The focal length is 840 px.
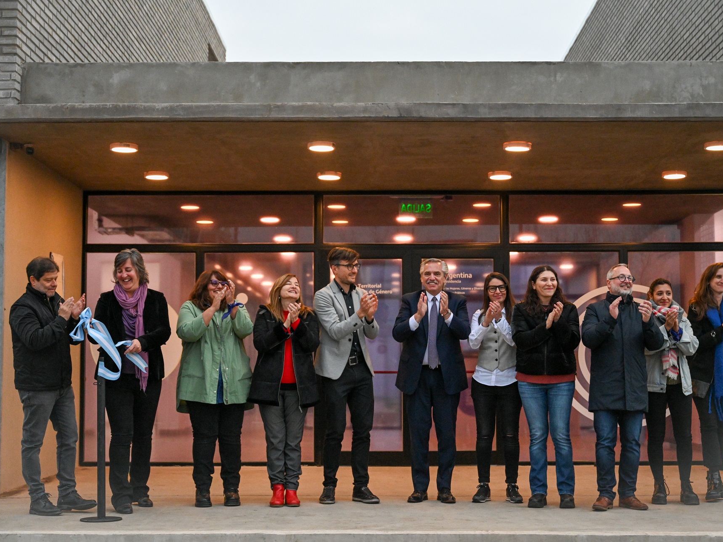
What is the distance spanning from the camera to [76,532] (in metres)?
5.69

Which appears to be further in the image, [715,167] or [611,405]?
[715,167]

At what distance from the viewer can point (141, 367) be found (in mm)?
6342

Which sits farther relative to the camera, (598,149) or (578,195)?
(578,195)

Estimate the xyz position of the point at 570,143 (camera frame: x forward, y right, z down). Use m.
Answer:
(7.50, 1.88, -1.14)

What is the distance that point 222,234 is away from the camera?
942 centimetres

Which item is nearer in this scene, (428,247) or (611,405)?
(611,405)

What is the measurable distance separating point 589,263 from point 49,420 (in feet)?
19.1

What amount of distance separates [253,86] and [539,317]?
127 inches

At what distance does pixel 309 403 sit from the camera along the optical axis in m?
6.63

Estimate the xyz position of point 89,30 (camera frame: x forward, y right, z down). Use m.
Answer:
(9.15, -2.96, -2.62)

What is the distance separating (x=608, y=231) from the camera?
937 cm

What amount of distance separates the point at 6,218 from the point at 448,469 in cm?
438

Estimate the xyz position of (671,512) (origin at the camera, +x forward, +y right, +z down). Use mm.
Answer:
(6379, 2379, 1850)

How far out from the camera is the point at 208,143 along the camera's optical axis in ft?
24.7

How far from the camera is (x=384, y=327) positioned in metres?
9.33

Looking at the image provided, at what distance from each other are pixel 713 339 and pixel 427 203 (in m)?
3.61

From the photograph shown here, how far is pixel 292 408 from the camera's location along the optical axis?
21.9 ft

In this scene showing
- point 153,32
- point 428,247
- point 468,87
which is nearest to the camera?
point 468,87

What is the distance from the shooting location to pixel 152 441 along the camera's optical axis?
9098mm

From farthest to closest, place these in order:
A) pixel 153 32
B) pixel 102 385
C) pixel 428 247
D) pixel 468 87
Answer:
1. pixel 153 32
2. pixel 428 247
3. pixel 468 87
4. pixel 102 385

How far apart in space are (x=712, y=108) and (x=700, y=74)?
38.0 inches

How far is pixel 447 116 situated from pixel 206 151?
2380 mm
